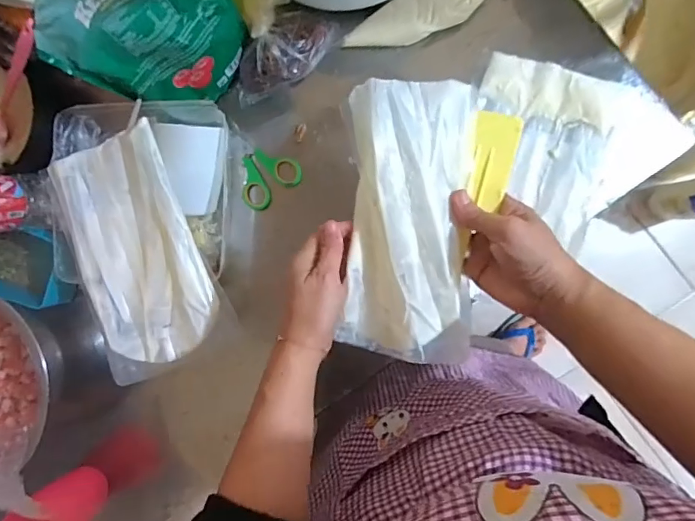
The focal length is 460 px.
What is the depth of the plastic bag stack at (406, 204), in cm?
40.7
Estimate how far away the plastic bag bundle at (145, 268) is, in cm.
48.3
